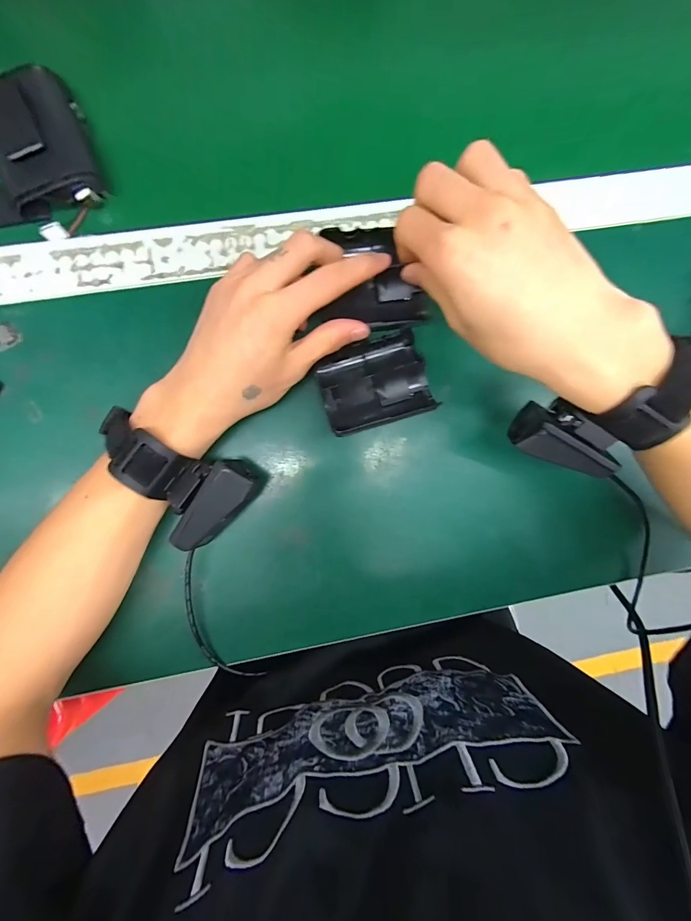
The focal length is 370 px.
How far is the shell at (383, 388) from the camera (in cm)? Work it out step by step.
Edge pixels: (321, 397), (424, 365)
Actual span ≈ 8.0 cm
Apparent span = √((424 - 321)² + (397 - 365)²) = 108 px
Distance from the camera = focal length × actual span / apparent span = 370 × 8.0 / 108 = 27.4 cm
